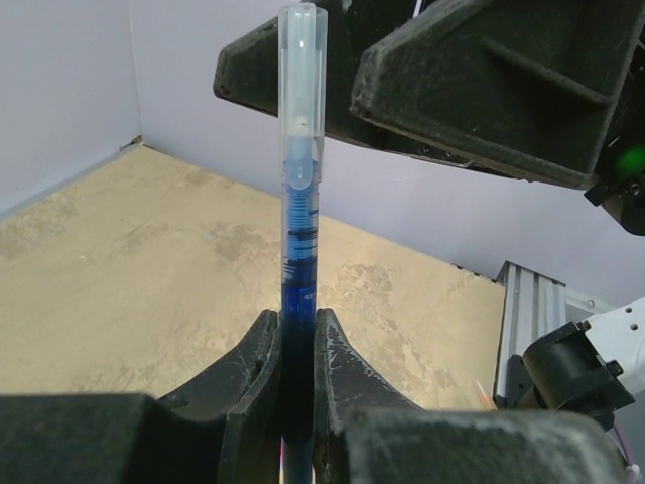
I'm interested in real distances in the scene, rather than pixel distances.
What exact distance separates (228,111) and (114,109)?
215mm

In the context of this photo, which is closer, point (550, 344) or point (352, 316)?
point (550, 344)

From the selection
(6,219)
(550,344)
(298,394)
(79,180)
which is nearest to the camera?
(298,394)

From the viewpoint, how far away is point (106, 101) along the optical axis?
2.507ft

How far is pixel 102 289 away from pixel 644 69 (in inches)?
22.49

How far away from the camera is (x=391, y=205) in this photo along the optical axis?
731 millimetres

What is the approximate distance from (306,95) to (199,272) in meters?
0.534

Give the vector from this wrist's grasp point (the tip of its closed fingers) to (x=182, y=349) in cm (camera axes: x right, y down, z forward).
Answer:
(-15.5, 9.9, 35.4)

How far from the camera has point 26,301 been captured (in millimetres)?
516

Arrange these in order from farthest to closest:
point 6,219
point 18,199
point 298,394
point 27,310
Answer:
point 18,199 > point 6,219 > point 27,310 > point 298,394

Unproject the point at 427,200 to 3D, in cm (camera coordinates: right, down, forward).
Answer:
(17.0, -6.7, 70.1)

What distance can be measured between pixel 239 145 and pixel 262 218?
160 mm

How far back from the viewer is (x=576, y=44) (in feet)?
0.393

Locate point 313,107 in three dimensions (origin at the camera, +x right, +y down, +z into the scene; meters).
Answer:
(-0.002, -0.031, 0.100)

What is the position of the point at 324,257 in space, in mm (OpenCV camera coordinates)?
(2, 24, 667)

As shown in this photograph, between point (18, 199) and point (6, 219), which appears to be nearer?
point (6, 219)

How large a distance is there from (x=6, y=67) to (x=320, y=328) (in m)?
0.681

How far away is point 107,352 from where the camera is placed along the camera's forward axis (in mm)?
482

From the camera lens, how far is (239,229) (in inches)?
26.97

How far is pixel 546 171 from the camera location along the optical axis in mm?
114

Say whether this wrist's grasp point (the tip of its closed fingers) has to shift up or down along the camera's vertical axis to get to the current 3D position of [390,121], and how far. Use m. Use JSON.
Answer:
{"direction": "up", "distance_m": 0.049}

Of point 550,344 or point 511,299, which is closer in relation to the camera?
point 550,344

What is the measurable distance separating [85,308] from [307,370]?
19.71 inches

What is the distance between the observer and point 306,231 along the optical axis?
0.109 meters

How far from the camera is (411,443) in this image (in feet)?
0.103

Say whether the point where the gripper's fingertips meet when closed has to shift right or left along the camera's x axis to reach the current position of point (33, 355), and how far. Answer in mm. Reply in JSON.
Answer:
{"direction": "left", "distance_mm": 305}

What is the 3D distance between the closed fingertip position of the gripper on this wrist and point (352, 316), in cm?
44.6
